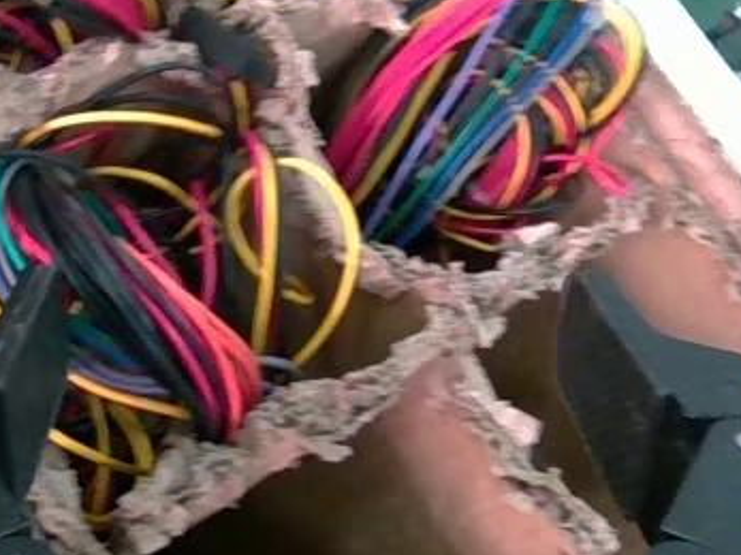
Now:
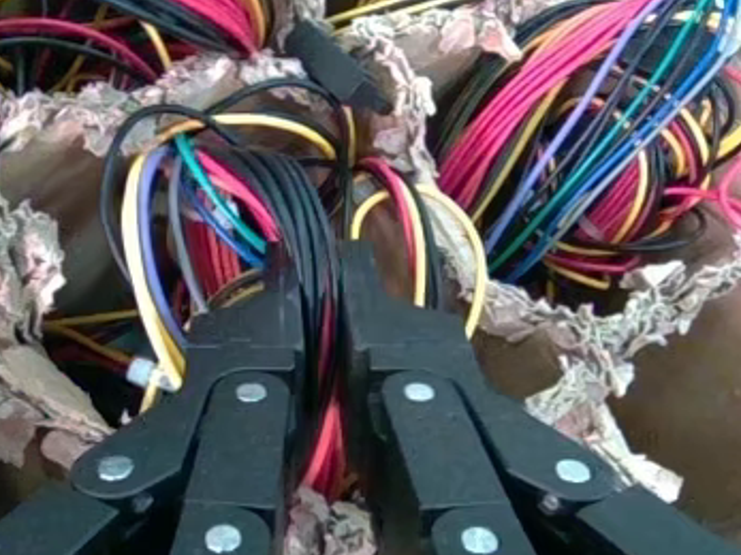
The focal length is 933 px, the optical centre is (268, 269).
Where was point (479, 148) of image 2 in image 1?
[368, 117]
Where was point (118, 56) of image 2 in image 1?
[22, 37]
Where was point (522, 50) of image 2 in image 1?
[409, 25]
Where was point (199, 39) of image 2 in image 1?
[88, 23]
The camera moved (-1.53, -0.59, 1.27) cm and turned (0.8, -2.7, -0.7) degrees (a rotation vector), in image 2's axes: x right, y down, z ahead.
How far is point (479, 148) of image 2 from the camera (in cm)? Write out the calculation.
Match in image 1: (368, 117)
Lens distortion: small
With the camera's turn undone = (368, 117) rotated by (-0.8, 2.7, 0.7) degrees = (414, 131)
Parallax in x = 414 − 479 = -65 px
Pixels from centre = 414 − 268 = 146 px
Depth = (focal length × move right − pixels from centre × move ahead) ÷ parallax = (933 × (-1.53) − 146 × 1.27) ÷ (-65) = (-1427.49 − 185.42) ÷ (-65) = -1612.91 ÷ (-65) = 24.8 cm
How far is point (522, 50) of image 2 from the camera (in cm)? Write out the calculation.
Match in image 1: (409, 25)
Lens distortion: small
With the camera's turn undone = (409, 25) rotated by (-0.8, 2.7, 0.7) degrees = (457, 39)
Parallax in x = 457 − 522 = -65 px
Pixels from centre = 457 − 268 = 189 px
Depth = (focal length × move right − pixels from centre × move ahead) ÷ parallax = (933 × (-1.53) − 189 × 1.27) ÷ (-65) = (-1427.49 − 240.03) ÷ (-65) = -1667.52 ÷ (-65) = 25.7 cm
